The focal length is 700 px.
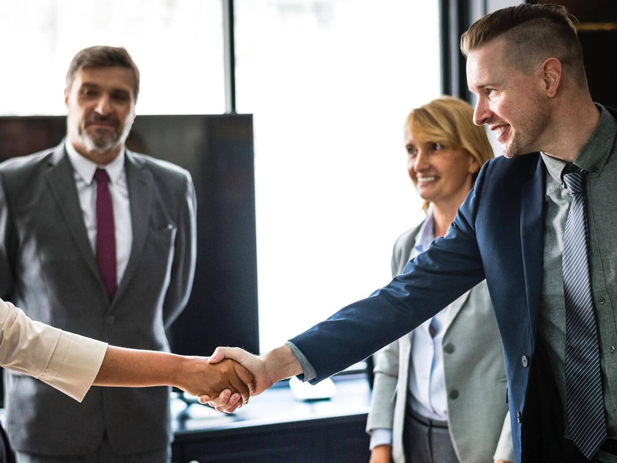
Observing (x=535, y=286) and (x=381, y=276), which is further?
(x=381, y=276)

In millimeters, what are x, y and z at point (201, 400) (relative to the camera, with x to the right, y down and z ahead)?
(-331, 522, 2168)

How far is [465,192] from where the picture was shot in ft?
8.35

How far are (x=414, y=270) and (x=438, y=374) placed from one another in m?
0.37

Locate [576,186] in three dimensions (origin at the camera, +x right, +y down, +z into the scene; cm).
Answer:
(67, -11, 179)

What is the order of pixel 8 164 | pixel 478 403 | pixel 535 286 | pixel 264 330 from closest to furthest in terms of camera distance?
pixel 535 286 → pixel 478 403 → pixel 8 164 → pixel 264 330

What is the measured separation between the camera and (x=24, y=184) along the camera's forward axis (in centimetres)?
270

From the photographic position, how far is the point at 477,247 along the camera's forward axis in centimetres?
212

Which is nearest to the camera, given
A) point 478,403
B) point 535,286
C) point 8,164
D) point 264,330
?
point 535,286

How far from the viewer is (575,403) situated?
1.73 m

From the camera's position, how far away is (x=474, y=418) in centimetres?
221

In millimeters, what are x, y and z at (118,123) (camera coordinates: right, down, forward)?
(-761, -430, 2783)

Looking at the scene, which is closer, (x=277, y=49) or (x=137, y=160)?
(x=137, y=160)

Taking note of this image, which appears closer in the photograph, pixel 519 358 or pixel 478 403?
pixel 519 358

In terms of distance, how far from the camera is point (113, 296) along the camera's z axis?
2635 mm

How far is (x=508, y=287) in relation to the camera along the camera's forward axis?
6.09 ft

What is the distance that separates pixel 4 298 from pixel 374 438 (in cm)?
147

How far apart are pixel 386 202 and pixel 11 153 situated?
1972 mm

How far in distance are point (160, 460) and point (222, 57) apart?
203 cm

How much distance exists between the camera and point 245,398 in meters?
2.21

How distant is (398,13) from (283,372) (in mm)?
2583

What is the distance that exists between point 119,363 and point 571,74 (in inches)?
57.0

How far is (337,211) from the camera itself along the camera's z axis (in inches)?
150
